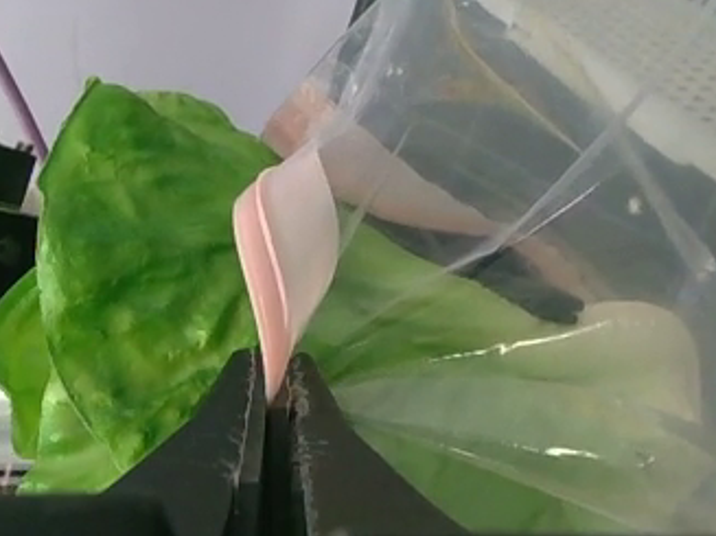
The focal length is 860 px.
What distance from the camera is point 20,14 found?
0.71 meters

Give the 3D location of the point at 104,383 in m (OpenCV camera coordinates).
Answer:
(-0.046, 0.021, 0.154)

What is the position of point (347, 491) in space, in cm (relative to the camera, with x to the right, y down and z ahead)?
(-0.1, 2.1, 8.0)

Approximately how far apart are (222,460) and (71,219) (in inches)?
3.39

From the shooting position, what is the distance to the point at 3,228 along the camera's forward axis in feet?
0.76

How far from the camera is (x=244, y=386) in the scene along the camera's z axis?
11.8 cm

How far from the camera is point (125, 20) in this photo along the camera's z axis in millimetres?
755

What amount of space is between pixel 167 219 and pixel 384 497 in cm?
9.9

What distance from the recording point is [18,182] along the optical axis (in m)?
0.24

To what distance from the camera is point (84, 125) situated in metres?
0.17

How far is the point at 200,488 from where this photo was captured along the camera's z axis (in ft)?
0.26

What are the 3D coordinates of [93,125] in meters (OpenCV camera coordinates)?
(-0.054, -0.029, 0.170)

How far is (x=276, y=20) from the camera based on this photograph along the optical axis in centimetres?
81.3

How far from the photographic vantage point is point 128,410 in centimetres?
15.3
